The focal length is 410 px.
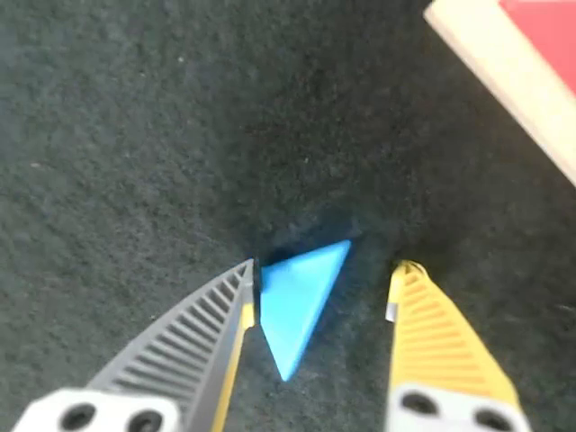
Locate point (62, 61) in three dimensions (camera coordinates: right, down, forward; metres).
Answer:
(-0.056, -0.039, 0.107)

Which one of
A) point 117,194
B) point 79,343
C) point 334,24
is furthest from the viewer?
point 79,343

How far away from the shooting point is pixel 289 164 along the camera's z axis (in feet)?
0.35

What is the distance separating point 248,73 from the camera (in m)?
0.10

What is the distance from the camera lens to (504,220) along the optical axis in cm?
10.6

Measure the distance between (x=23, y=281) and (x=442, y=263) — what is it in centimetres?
12.9

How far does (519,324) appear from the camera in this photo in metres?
0.12

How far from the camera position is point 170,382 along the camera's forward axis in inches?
3.16

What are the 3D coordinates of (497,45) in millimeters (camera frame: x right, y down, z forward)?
(48, -36, 89)

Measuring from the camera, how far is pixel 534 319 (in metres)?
0.12

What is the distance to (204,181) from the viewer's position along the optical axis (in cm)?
11.3

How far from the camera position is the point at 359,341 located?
124 mm

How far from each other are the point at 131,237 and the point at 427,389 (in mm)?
88

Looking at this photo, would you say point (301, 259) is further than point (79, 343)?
No

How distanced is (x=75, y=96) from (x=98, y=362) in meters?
0.09

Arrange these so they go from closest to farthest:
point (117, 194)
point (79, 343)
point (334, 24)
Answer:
point (334, 24)
point (117, 194)
point (79, 343)

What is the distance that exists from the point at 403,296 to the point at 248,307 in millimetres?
41

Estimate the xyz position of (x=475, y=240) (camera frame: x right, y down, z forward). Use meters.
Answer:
(0.052, 0.008, 0.109)

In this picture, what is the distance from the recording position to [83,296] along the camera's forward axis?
0.13 metres

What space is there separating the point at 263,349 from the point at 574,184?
0.10 metres

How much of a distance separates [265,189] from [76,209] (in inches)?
2.25

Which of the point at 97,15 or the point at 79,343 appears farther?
the point at 79,343
